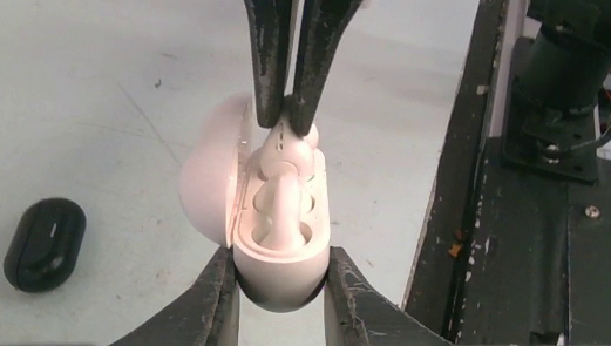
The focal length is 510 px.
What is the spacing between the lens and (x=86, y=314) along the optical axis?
0.284m

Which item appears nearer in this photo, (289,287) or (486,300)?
(289,287)

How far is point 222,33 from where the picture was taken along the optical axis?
520 mm

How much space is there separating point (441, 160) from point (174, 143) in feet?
0.699

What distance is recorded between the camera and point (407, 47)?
20.38 inches

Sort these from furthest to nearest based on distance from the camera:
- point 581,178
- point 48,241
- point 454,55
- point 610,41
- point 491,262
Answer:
point 454,55 → point 581,178 → point 610,41 → point 491,262 → point 48,241

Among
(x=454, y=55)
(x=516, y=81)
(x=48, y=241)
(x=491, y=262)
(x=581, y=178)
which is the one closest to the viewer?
(x=48, y=241)

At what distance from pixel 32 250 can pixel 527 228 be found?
1.037ft

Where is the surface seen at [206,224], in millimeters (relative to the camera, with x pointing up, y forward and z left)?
(-13, 127, 25)

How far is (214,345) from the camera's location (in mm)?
81

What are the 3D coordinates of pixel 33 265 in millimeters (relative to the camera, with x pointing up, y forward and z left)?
(-53, 283, 156)

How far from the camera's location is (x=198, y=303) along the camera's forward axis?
9.8cm

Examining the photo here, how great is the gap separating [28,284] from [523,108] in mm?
387

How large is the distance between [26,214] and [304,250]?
0.255 meters

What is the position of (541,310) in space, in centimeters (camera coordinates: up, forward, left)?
(-8.2, 30.0, -14.1)

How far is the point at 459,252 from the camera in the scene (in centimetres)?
34.1

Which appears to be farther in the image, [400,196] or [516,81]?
[516,81]

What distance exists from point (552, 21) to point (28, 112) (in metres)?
0.414

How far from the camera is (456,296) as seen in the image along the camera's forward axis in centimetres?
31.1

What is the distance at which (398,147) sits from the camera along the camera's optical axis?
15.93 inches

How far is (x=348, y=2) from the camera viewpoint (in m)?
0.101

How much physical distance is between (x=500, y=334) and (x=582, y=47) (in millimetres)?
228
